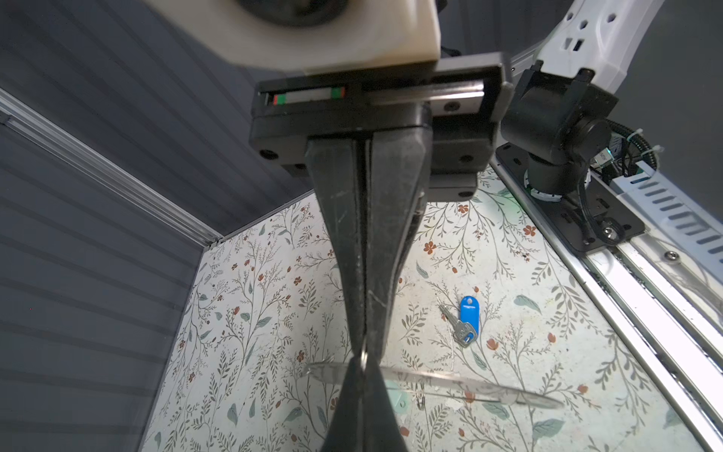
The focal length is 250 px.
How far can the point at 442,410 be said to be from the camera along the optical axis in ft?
0.897

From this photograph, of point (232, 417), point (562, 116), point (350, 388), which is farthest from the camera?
point (232, 417)

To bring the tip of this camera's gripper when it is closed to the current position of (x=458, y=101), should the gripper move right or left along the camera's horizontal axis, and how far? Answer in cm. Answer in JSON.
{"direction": "right", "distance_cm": 3.6}

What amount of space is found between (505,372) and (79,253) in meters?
0.736

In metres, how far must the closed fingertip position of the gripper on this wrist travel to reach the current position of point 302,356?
0.335

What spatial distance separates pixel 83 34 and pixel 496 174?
69.4 cm

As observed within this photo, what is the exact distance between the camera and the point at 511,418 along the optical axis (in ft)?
0.805

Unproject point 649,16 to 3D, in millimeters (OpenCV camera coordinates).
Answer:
(234, -160, 207)

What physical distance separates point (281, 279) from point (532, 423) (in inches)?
16.46

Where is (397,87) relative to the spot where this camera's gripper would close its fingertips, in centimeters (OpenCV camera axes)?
(1.4, -10.1, 0.3)

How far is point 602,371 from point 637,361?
0.092ft

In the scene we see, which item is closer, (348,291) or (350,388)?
(350,388)

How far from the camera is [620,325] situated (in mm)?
245

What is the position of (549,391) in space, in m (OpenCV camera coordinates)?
(0.180, 0.149, 0.243)

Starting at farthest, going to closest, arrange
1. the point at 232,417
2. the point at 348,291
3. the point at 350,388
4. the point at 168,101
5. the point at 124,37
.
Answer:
1. the point at 168,101
2. the point at 124,37
3. the point at 232,417
4. the point at 348,291
5. the point at 350,388

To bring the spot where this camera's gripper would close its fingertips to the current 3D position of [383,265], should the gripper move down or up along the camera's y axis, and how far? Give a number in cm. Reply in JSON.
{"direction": "up", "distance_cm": 3.8}

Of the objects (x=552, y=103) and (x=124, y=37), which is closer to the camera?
(x=552, y=103)

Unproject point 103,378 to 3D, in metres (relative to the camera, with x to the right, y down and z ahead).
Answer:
(-0.467, 0.256, 0.457)

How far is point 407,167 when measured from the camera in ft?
0.289

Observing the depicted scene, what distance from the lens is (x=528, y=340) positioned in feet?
0.889

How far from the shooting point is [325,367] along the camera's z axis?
347 millimetres

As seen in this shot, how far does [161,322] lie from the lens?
573 millimetres

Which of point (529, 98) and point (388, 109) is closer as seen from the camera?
point (388, 109)

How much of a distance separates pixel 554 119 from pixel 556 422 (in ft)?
0.854

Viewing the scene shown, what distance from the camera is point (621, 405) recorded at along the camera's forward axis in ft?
0.715

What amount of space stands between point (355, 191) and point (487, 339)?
0.275 m

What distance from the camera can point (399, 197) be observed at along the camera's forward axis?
9.0 centimetres
